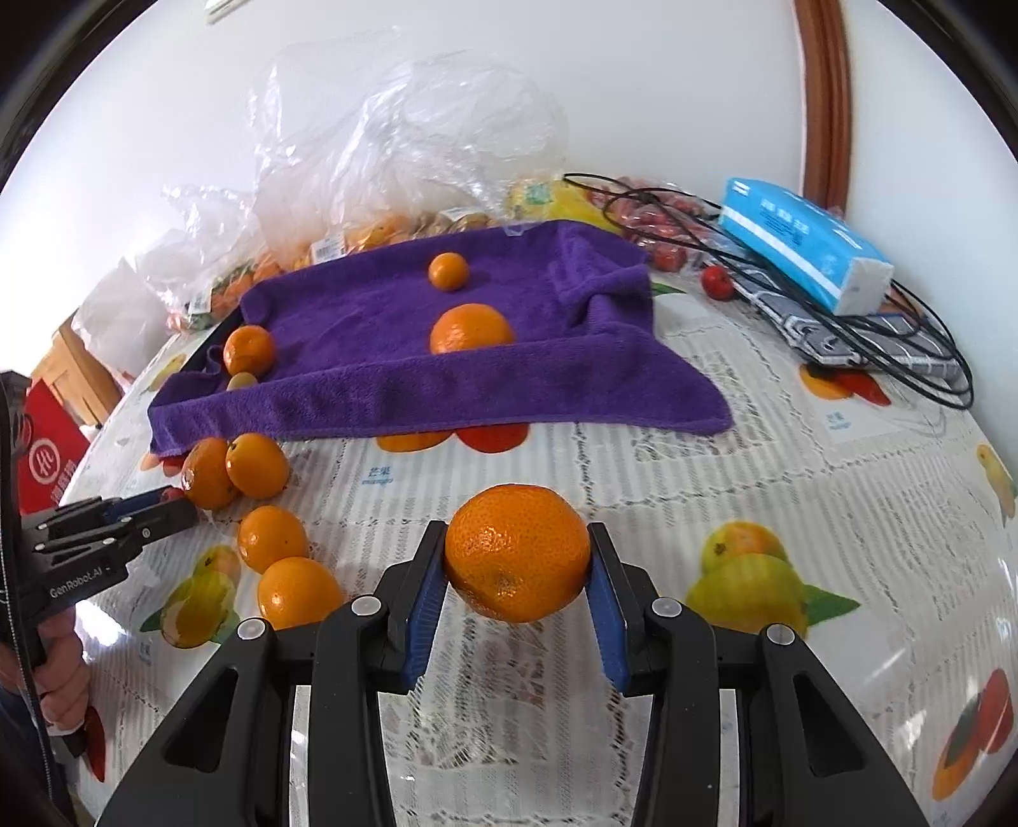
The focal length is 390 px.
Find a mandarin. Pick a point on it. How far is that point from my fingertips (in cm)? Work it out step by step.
Where the fingertips would meet: at (519, 540), depth: about 12.9 cm
Mandarin: at (517, 560), depth: about 9.1 cm
Ahead = object depth - fingertip depth = 9.1 - 12.9 = -3.8 cm
Right of the fingertips: about -0.1 cm
Down from the fingertips: about -0.6 cm
Distance = sqrt(ahead^2 + right^2 + down^2) = sqrt((-3.8)^2 + (-0.1)^2 + (-0.6)^2) = 3.8 cm
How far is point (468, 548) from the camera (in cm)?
9.5
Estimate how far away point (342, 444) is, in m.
0.198
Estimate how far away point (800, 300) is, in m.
0.224
